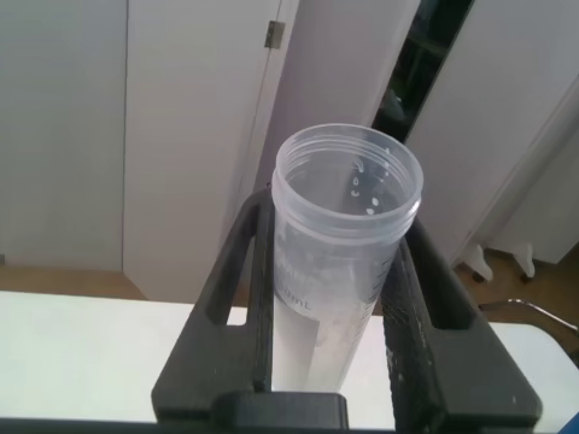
Estimate the distance between the camera and point <498, 215>. Reply in plain English.
Answer: 159.7 cm from the camera.
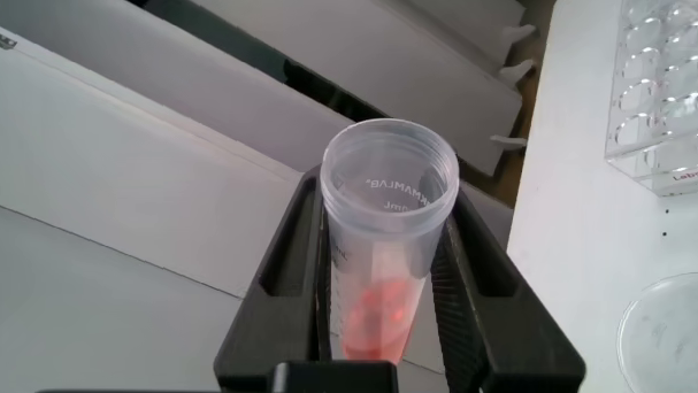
Estimate the distance between the camera and the tube at <385, 253>. Reply in plain English.
Answer: 9.5 cm from the camera.
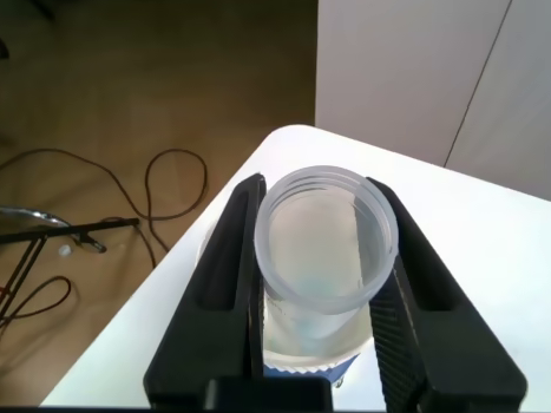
Estimate the distance between the camera and point <56, 270>. Reply in plain English.
Answer: 116.1 cm from the camera.
